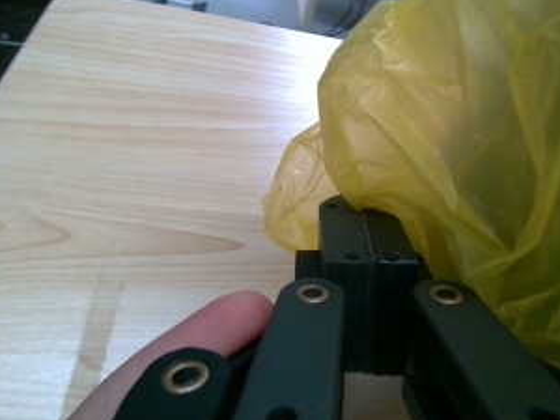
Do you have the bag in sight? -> yes
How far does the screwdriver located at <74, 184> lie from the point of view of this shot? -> This photo doesn't show any screwdriver.
